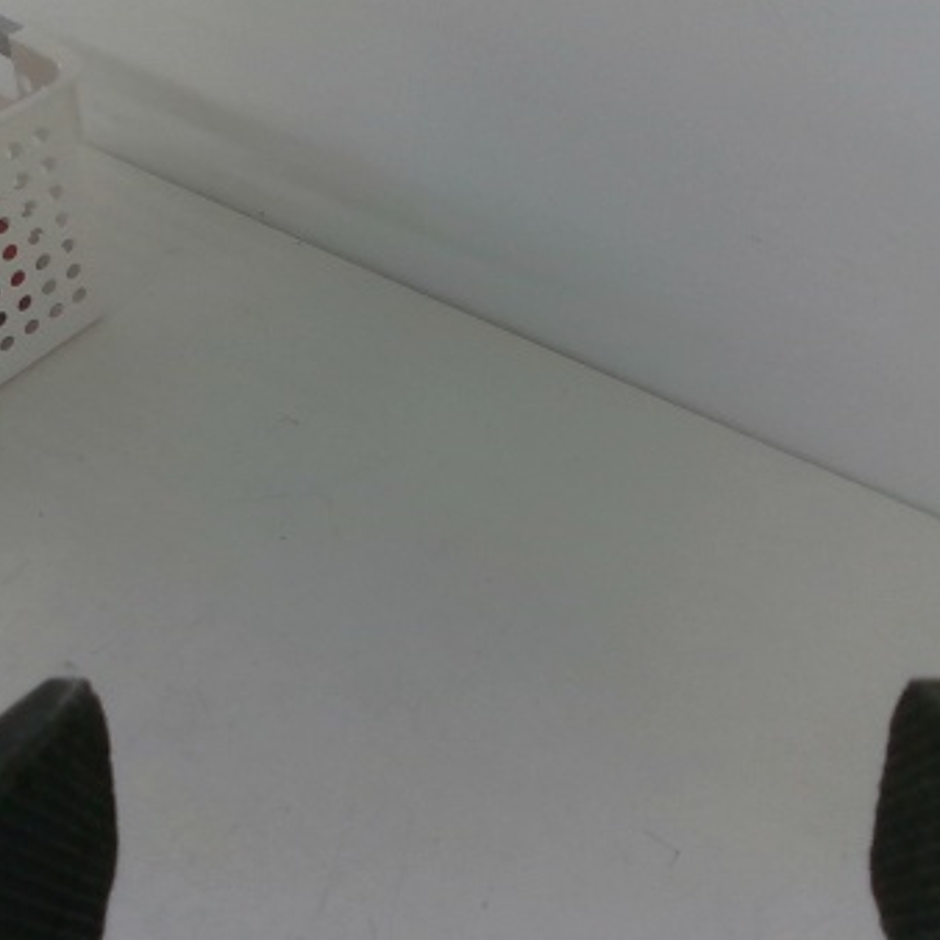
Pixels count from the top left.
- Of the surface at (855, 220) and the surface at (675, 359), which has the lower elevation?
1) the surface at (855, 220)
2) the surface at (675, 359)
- 2
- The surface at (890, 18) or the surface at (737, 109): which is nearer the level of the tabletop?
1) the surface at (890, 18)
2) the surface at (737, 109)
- 2
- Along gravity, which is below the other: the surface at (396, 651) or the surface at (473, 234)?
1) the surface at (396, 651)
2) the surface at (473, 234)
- 1
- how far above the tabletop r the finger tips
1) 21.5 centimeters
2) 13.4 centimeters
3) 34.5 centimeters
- 3
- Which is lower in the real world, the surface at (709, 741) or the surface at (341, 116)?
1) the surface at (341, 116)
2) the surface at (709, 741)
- 2
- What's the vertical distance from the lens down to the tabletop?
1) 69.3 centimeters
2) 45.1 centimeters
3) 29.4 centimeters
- 2
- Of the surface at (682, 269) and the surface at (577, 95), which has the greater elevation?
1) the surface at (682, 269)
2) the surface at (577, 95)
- 2
